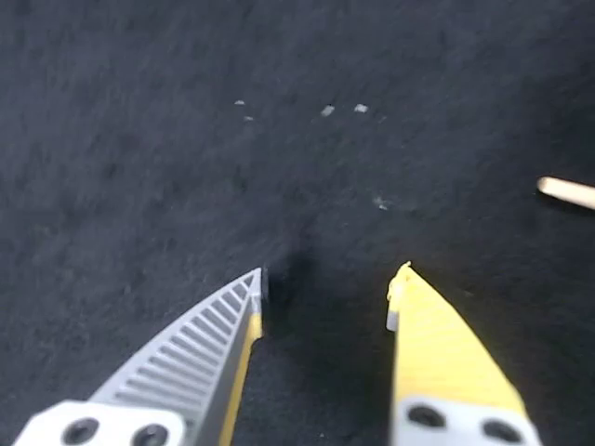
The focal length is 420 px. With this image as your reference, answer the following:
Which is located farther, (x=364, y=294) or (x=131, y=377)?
(x=364, y=294)

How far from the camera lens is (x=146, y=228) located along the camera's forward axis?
13.0cm

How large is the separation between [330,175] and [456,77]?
1.71 inches

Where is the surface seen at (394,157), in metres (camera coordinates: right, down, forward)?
(0.031, -0.017, 0.121)

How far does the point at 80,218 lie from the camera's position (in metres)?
0.13

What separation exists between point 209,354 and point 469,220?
8.1cm

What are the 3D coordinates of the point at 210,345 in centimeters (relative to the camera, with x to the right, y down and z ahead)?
(-1.7, 2.9, 9.6)

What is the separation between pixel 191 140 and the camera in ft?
0.41

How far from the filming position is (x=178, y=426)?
71mm

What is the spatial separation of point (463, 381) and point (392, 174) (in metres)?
0.06

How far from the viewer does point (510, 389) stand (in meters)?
0.08

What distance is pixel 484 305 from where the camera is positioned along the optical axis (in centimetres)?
12.5

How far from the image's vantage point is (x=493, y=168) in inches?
4.71

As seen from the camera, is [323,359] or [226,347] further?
[323,359]

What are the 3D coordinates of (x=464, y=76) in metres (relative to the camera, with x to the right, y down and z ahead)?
(0.049, -0.039, 0.117)

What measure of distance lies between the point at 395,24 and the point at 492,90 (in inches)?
1.27

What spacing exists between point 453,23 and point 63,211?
127 millimetres

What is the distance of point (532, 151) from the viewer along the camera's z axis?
11.8 centimetres

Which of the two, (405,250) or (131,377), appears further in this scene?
(405,250)

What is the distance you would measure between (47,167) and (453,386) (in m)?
0.12

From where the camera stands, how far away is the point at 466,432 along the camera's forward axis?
0.07 m
